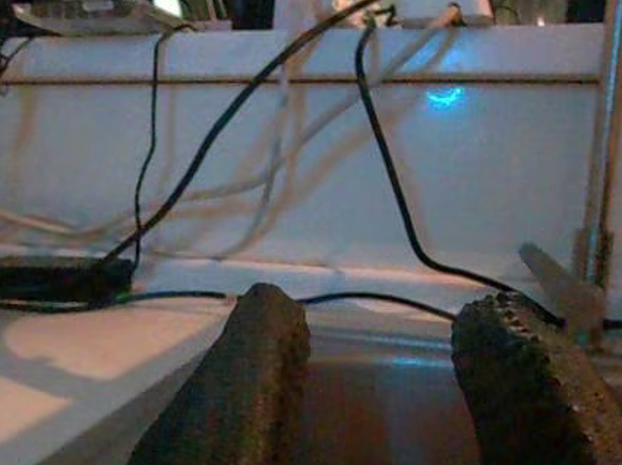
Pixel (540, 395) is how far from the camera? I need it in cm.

The camera is 6.9cm from pixel (540, 395).

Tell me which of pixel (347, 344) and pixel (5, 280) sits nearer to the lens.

pixel (347, 344)

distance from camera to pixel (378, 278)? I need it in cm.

That's 49.5cm.

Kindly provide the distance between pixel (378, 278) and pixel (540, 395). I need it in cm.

It comes to 42.7cm.

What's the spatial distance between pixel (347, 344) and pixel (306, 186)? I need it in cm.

About 15.2cm, straight-line.

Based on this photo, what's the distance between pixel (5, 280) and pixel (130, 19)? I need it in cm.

Best guess: 24.9cm.

